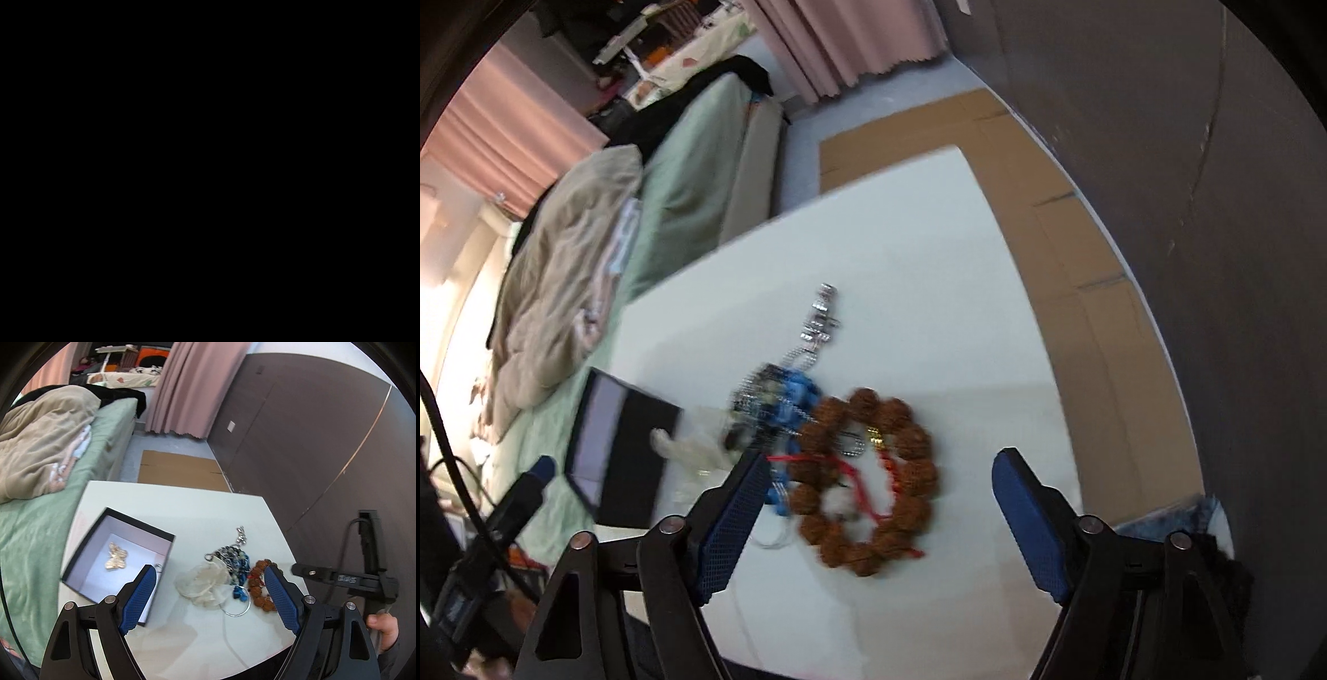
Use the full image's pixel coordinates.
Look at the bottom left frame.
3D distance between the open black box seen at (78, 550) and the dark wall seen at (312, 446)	85.7 cm.
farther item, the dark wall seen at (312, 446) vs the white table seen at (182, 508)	The dark wall.
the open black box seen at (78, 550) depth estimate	13.4 cm.
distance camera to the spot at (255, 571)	25.2 cm.
